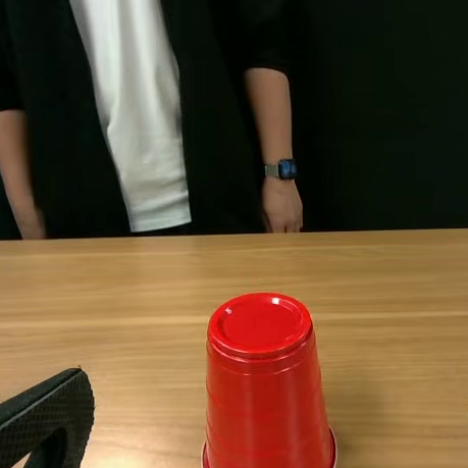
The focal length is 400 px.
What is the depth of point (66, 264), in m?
0.57
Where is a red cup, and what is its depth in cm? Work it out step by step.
Pixel: (269, 433)
Edges: (207, 391), (321, 391)
Apparent span = 321 - 207 = 114 px
Real span: about 6.8 cm
Depth = focal length * real span / apparent span = 400 * 6.8 / 114 = 23.9 cm
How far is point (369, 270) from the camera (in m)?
0.52
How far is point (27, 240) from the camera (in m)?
0.67
